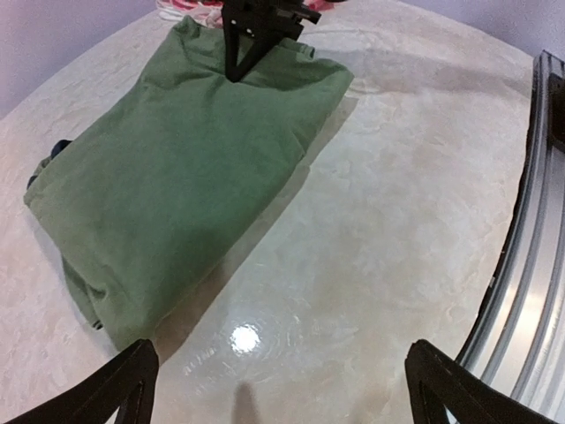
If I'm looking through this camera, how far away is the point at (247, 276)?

Around 196 mm.

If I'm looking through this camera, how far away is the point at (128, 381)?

Around 73 mm.

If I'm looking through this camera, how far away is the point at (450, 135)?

Around 250 mm.

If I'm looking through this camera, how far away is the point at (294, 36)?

Around 258 mm.

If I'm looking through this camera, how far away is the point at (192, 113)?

Around 262 mm.

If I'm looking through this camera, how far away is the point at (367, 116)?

Around 269 mm.

